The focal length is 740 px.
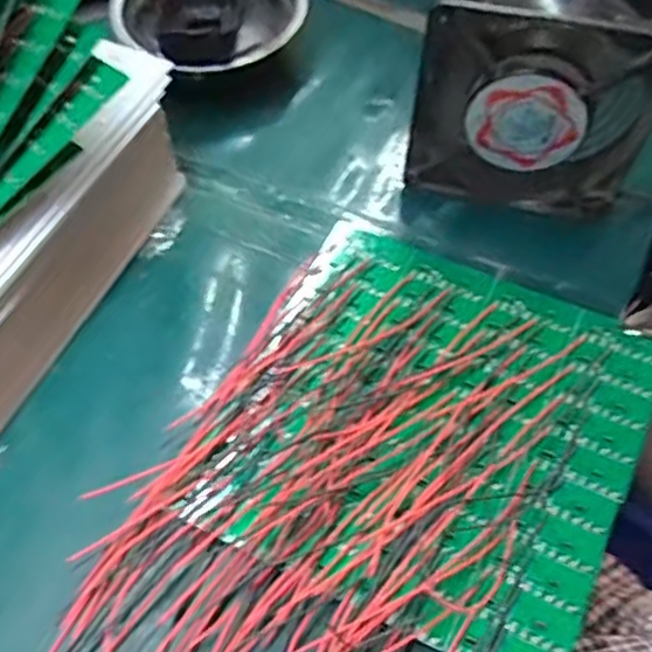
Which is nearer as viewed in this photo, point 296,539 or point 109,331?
point 296,539

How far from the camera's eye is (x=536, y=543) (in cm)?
34.0

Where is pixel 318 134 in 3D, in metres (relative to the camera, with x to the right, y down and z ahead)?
(-0.006, -0.123, 0.494)

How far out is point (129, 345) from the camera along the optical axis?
40.1 cm

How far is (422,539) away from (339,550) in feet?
0.125

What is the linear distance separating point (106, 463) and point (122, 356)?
68 mm

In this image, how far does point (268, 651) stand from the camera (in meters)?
0.307

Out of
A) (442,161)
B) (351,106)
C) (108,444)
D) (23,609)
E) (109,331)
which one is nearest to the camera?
(23,609)

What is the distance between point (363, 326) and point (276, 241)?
3.24 inches

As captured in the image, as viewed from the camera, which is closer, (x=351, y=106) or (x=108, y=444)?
(x=108, y=444)

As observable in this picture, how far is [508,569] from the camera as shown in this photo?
13.02 inches

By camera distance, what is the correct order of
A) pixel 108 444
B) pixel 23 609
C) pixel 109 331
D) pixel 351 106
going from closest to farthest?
pixel 23 609 → pixel 108 444 → pixel 109 331 → pixel 351 106

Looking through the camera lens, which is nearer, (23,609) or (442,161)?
(23,609)

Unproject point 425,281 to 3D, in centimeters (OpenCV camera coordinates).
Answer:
(5.5, -2.4, 42.1)

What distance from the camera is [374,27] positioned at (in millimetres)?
556

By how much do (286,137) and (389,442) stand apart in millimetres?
226

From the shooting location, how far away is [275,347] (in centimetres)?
39.5

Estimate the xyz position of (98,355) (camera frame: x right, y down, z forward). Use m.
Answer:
(-0.125, 0.016, 0.396)

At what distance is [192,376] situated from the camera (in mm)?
392

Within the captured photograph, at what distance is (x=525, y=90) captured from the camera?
39.8 cm

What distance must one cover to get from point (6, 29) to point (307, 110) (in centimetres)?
20.4

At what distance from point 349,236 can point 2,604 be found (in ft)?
0.884

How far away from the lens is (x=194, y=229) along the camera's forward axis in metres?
0.443
